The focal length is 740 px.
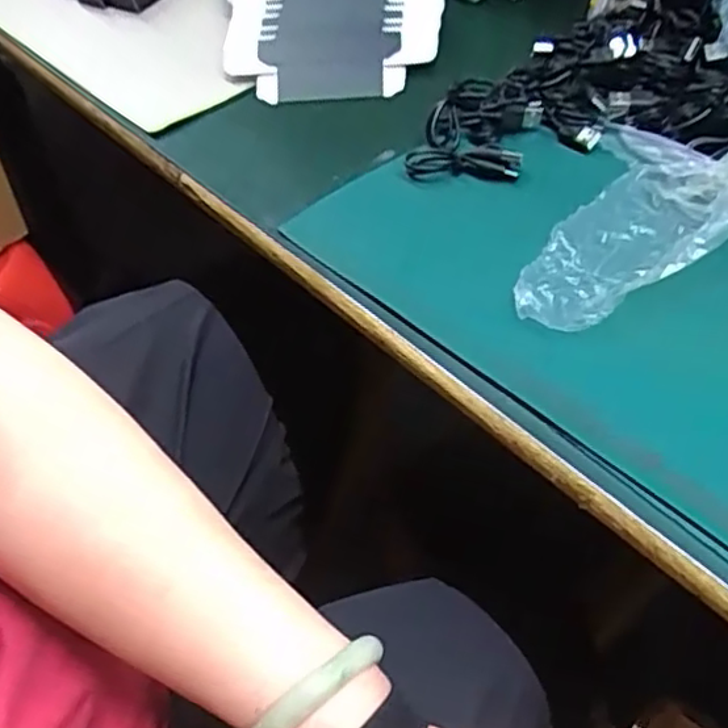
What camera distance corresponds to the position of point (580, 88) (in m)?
0.503

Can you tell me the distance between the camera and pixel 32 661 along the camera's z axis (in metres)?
0.311

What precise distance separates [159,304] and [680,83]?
1.279ft

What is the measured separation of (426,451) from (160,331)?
24.5cm

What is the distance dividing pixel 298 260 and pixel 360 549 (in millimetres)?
413

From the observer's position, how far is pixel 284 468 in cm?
58.8

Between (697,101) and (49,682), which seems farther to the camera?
(697,101)

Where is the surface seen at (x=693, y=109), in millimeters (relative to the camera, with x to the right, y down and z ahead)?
(195, -145, 446)

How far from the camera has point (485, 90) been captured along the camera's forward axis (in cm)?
50.5

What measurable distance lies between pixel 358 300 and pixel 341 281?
0.051 ft

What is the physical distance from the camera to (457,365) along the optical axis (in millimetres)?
372

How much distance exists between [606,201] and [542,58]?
142mm

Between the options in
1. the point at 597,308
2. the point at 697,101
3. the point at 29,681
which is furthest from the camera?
the point at 697,101

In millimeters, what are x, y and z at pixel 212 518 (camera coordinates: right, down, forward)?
(-63, 67, 313)

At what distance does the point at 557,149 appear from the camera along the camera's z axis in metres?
0.483

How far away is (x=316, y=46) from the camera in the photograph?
0.596 m

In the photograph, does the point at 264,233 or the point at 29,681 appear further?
the point at 264,233

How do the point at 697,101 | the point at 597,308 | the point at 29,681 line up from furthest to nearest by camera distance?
the point at 697,101, the point at 597,308, the point at 29,681

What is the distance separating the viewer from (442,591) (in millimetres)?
458

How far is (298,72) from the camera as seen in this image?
0.588 m

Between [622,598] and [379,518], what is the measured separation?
255 mm

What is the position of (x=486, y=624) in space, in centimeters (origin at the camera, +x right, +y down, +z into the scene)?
(7.7, 16.3, 43.3)
